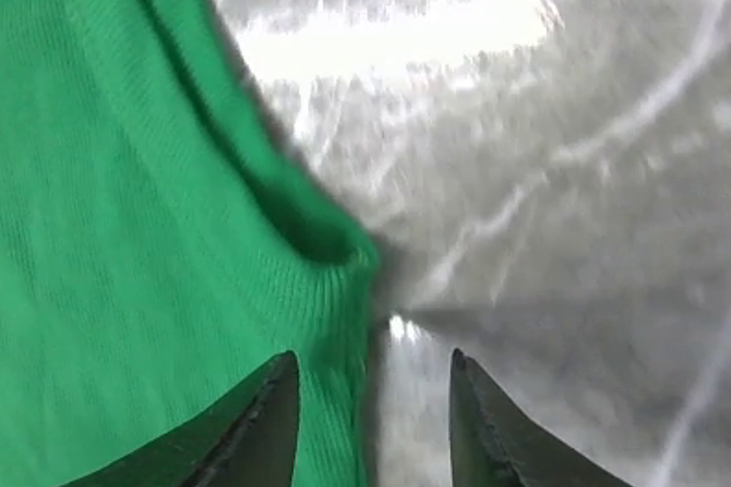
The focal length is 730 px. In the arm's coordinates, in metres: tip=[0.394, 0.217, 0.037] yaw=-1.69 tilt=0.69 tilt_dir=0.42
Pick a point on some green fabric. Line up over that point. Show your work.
Green fabric: pixel (56, 235)
Spot straight below the gripper: (409, 338)
Error right in the image ≈ -0.101 m
Error up in the image ≈ 0.016 m
Image right, in the arm's axes = (cos(yaw), sin(yaw)) = (cos(-1.69), sin(-1.69)) = (-0.119, -0.993)
Image up, in the arm's axes = (-sin(yaw), cos(yaw)) = (0.993, -0.119)
Move = error right × image right + error up × image up = -0.101 × (-0.119, -0.993) + 0.016 × (0.993, -0.119) = (0.028, 0.098) m
Goal = tip + move = (0.394, 0.217) + (0.028, 0.098) = (0.422, 0.315) m
Distance to move = √(0.028² + 0.098²) = 0.102 m
Lined up before the move (within 0.02 m)? 0.102 ≥ 0.02, so no
